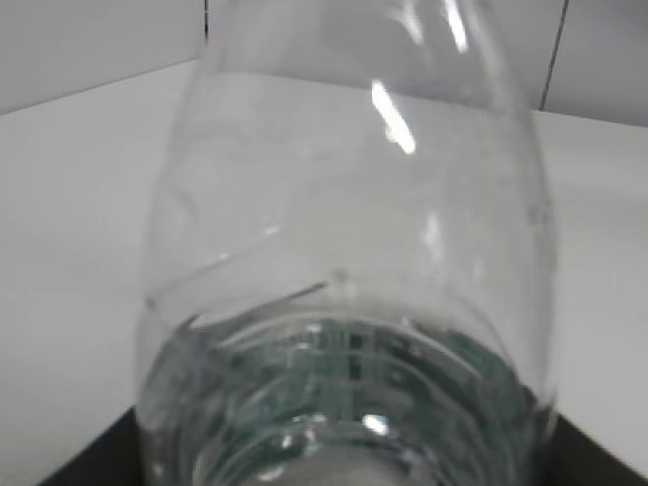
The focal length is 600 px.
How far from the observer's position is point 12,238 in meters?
0.31

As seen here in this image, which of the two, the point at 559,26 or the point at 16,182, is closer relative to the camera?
the point at 16,182

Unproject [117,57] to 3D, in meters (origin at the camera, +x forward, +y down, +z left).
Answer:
(0.571, -0.176, 0.195)

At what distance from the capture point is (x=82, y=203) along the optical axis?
35.4cm

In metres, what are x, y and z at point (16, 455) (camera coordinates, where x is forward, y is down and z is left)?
(0.190, 0.066, 0.095)

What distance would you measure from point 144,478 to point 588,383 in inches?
8.62

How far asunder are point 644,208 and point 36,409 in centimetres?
40.4

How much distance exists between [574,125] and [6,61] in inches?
20.35

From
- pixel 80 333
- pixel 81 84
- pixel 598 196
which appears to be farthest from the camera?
pixel 81 84

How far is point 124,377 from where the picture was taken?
0.750 feet

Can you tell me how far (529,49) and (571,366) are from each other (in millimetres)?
476

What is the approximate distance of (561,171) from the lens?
1.609ft

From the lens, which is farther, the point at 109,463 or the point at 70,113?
the point at 70,113

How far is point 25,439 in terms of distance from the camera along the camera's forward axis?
0.20m

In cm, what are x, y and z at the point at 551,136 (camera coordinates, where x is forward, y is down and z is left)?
(57.1, -10.0, -21.4)

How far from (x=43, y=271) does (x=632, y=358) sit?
0.895 feet

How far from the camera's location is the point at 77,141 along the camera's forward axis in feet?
1.44

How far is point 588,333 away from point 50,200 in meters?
0.30

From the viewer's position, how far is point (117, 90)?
561 mm

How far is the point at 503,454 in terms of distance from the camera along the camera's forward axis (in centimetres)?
10.2

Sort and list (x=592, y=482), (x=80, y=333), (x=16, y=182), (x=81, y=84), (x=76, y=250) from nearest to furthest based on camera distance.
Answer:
(x=592, y=482) < (x=80, y=333) < (x=76, y=250) < (x=16, y=182) < (x=81, y=84)

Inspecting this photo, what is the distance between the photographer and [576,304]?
12.27 inches

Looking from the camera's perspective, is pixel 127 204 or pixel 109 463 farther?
pixel 127 204
